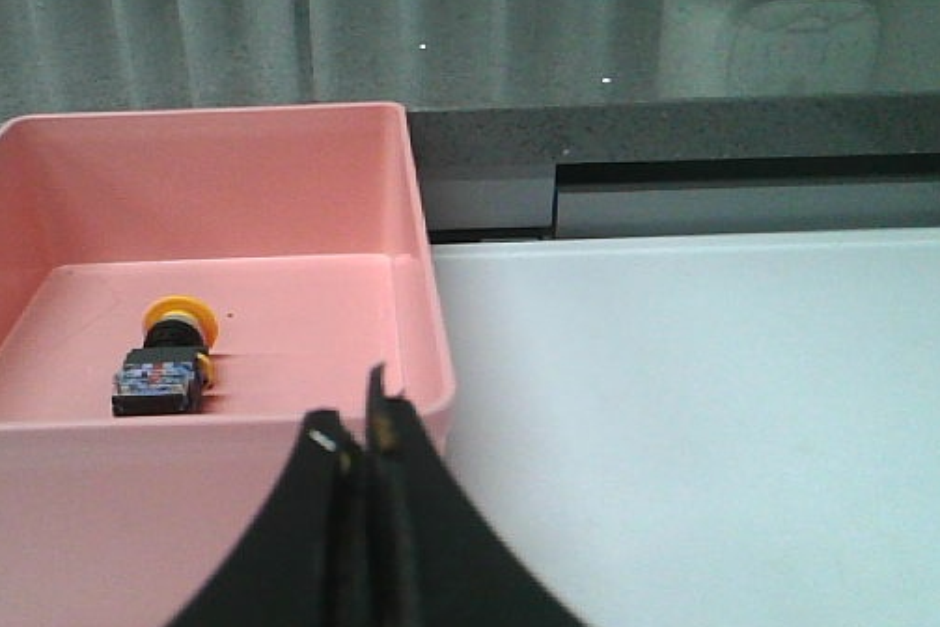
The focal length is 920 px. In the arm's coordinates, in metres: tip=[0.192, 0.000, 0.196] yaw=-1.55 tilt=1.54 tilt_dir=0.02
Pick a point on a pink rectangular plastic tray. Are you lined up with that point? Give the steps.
Pink rectangular plastic tray: pixel (32, 517)
Where the gripper would land, going straight down: below the image
Gap right in the image: about -0.110 m
Gap up in the image: about 0.138 m
Image right, in the arm's axes = (cos(yaw), sin(yaw)) = (cos(-1.55), sin(-1.55)) = (0.021, -1.000)
Image up, in the arm's axes = (-sin(yaw), cos(yaw)) = (1.000, 0.021)
Move = gap right * image right + gap up * image up = -0.110 * (0.021, -1.000) + 0.138 * (1.000, 0.021) = (0.136, 0.113) m
Target = tip + move = (0.192, 0.000) + (0.136, 0.113) = (0.328, 0.113) m
Distance to move = sqrt(0.136^2 + 0.113^2) = 0.177 m
Lined up (within 0.02 m)? 0.177 >= 0.02, so no
